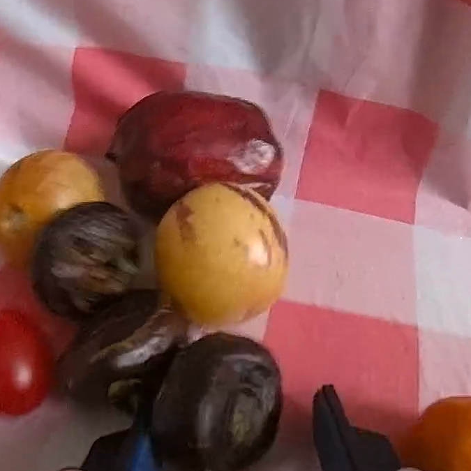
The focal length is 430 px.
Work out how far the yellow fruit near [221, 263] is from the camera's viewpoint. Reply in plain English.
The range from the camera to the yellow fruit near [221, 263] is 0.117m.
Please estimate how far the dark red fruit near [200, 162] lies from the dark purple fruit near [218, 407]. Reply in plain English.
The estimated distance from the dark purple fruit near [218, 407] to the dark red fruit near [200, 162] is 0.081m.
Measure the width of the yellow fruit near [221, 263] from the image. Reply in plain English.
The yellow fruit near [221, 263] has a width of 0.040m.
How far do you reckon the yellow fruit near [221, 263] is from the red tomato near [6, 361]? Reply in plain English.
The vector from the yellow fruit near [221, 263] to the red tomato near [6, 361] has a length of 0.069m.
